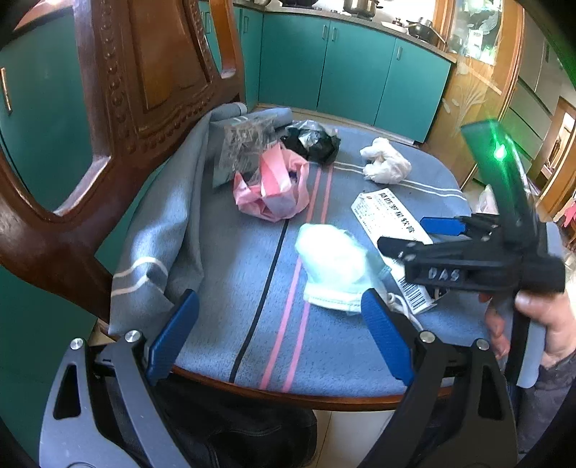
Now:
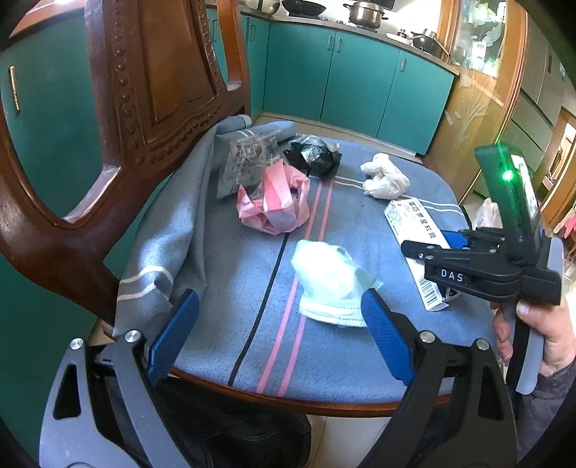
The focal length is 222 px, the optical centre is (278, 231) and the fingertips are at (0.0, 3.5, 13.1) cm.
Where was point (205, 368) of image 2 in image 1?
[204, 364]
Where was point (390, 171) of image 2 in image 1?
[390, 155]
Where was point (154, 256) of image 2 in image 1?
[147, 247]
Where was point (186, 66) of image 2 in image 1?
[178, 54]
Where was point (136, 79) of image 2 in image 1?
[126, 67]
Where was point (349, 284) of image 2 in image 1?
[360, 268]
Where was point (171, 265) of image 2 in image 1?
[165, 256]
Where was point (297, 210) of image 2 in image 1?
[296, 195]
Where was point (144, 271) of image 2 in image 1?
[137, 263]
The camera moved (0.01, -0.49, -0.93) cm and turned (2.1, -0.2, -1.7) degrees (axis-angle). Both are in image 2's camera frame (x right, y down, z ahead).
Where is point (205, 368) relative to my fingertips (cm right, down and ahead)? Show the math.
Same point in image 1: (204, 364)
Lens distortion: too large to triangulate
Depth by eye ≈ 12.8 cm
Right of the camera ≈ -5.2 cm
Down from the camera ≈ 9.6 cm
Offset = (right, down, depth) − fingertips = (-5.2, 9.6, 12.8) − (0.0, 3.5, 13.1) = (-5.2, 6.1, -0.3) cm
Between the fingers? no
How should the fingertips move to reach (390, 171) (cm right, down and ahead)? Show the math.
Same point in image 1: (390, 155)
Lens distortion: too large to triangulate
Depth by eye ≈ 25.3 cm
Right of the camera ≈ 14.4 cm
Down from the camera ≈ -7.7 cm
Offset = (right, down, depth) − fingertips = (14.4, -7.7, 25.3) − (0.0, 3.5, 13.1) = (14.4, -11.2, 12.2) cm
Between the fingers? no
